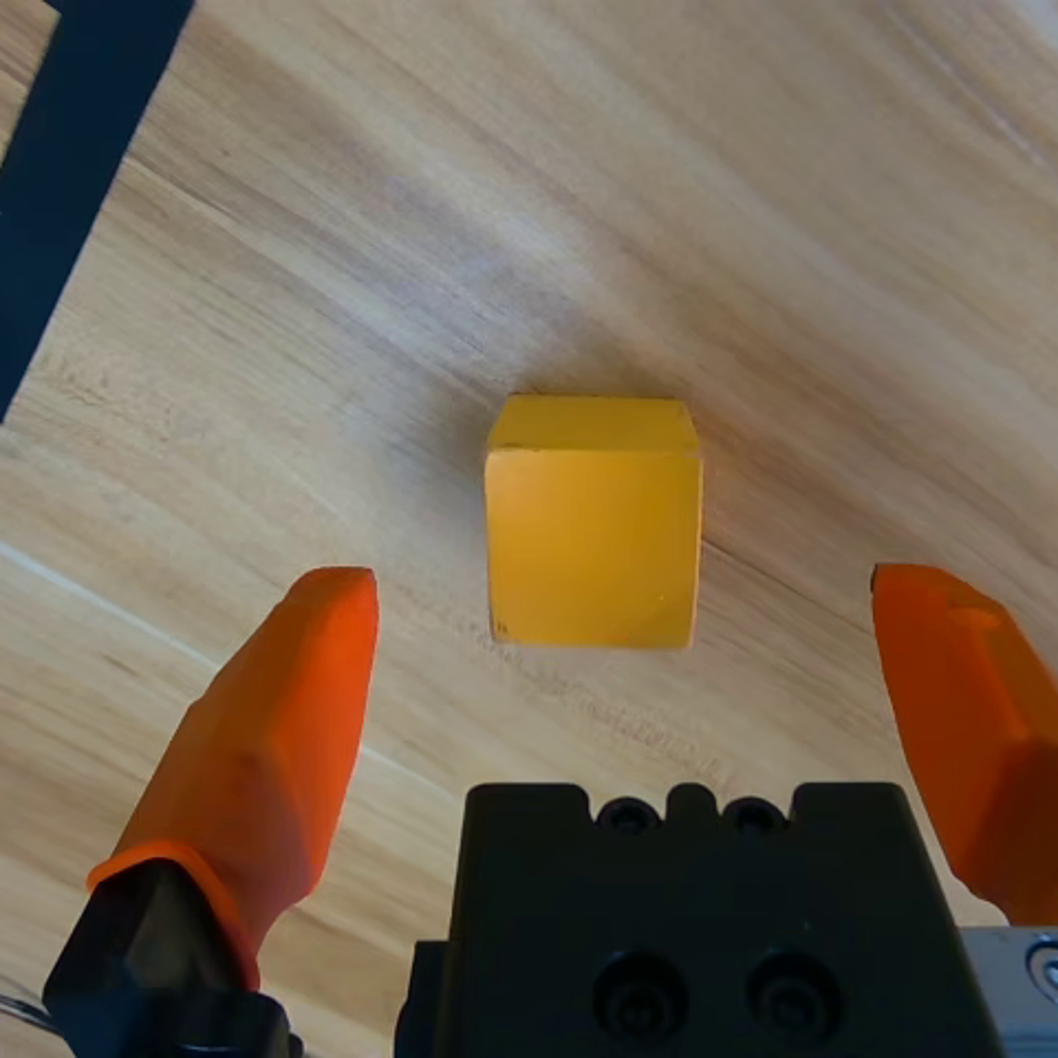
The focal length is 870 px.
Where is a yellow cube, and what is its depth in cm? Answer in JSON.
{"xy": [594, 516], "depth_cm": 15.4}
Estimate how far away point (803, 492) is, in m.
0.195
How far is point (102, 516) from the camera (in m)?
0.198
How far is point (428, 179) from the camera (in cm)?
17.0
